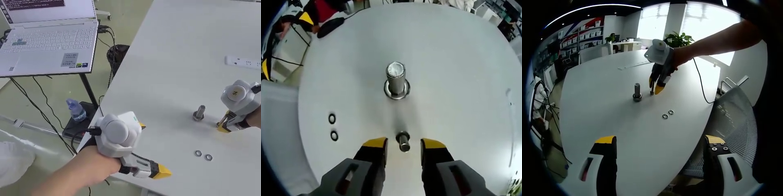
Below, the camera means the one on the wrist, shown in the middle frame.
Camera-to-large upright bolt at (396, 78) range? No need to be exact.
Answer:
3 inches
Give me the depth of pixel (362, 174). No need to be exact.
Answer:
2 inches
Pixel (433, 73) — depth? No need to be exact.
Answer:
6 inches
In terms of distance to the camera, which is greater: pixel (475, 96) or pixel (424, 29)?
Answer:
Pixel (424, 29)
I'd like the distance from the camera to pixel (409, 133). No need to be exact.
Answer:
5 inches
